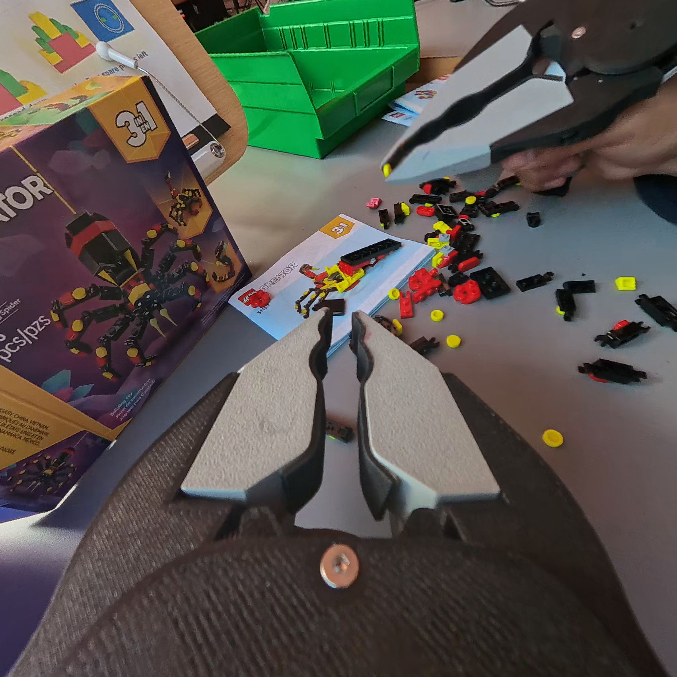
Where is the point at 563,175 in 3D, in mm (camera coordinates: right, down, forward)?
(160, -116, 227)

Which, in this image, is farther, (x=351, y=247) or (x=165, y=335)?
(x=351, y=247)

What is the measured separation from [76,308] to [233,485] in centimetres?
15.8

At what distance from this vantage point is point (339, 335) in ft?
0.713

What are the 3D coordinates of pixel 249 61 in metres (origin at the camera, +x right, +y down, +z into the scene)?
(-0.091, -0.285, 0.335)

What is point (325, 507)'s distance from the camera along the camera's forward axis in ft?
0.521

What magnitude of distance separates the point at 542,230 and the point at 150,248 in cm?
27.5

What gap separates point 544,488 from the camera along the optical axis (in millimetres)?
64

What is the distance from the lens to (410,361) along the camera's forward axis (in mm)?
99

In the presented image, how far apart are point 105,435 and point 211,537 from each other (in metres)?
0.188

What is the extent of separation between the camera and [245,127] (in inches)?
12.43

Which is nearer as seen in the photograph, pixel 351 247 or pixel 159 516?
pixel 159 516

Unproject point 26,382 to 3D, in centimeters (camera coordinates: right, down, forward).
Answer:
(-15.0, 2.1, 15.7)

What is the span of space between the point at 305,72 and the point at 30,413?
0.602m

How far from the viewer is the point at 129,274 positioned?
18.6cm

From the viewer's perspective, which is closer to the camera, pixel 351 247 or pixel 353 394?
pixel 353 394

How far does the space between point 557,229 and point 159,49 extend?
343mm

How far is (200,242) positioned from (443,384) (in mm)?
196

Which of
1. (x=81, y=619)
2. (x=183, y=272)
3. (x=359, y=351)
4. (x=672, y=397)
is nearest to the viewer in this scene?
(x=81, y=619)

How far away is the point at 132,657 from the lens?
4.1cm

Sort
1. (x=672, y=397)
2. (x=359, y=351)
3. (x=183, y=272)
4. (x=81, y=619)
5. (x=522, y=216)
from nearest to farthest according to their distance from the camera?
1. (x=81, y=619)
2. (x=359, y=351)
3. (x=672, y=397)
4. (x=183, y=272)
5. (x=522, y=216)

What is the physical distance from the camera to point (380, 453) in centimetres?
7.1

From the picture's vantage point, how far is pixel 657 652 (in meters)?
0.110
